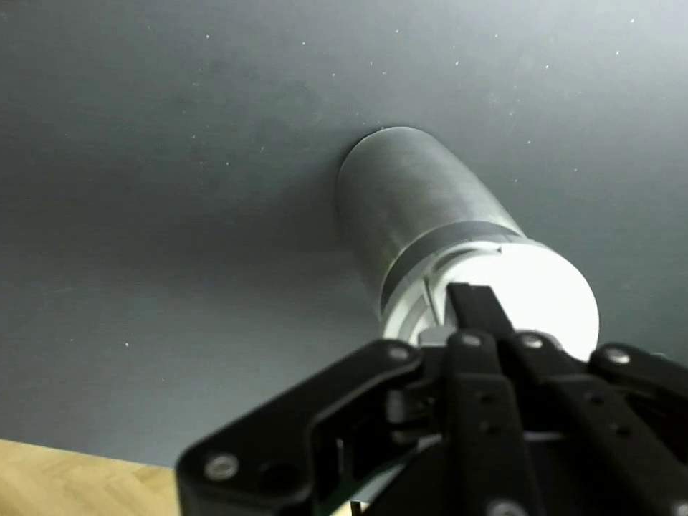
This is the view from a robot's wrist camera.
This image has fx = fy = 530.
Can you tell me whether the surface at (574, 120) or the lid at pixel (550, 304) is closer to the camera?
=> the lid at pixel (550, 304)
If you stretched a string from the surface at (574, 120) straight to the lid at pixel (550, 304), how long would it be? No need to be exact.
=> approx. 274 mm
At what distance from the camera does the surface at (113, 138) appear? No need to be exact.
=> approx. 391 mm
please estimate depth for the surface at (26, 482)
No need to be exact.
=> approx. 1496 mm
Camera-to-surface at (196, 213) range? No need to be exact.
=> approx. 417 mm
The surface at (113, 138) and the surface at (26, 482): distance? No need to be exact.
=> approx. 1484 mm
